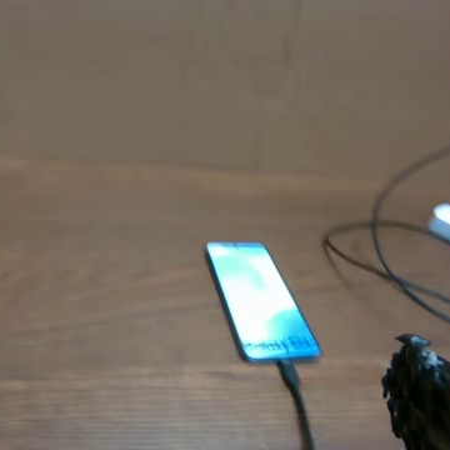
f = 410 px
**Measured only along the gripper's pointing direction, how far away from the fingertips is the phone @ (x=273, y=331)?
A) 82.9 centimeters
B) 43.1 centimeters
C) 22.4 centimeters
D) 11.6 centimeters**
C

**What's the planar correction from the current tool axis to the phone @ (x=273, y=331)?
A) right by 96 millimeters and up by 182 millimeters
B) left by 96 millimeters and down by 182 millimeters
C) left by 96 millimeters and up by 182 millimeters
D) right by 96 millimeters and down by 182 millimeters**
D

